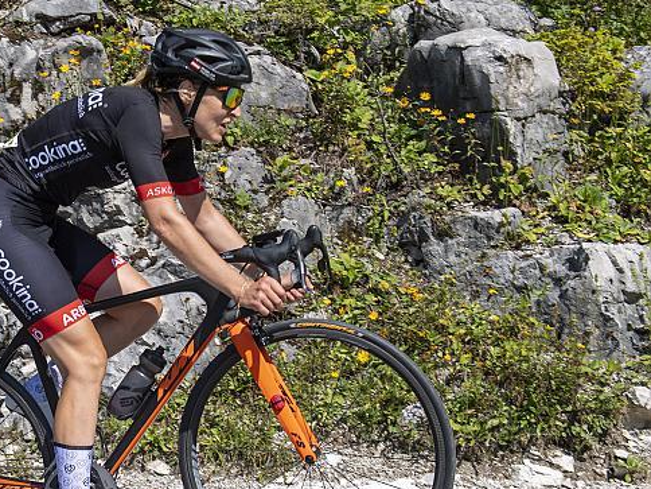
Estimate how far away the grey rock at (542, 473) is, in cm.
596.5
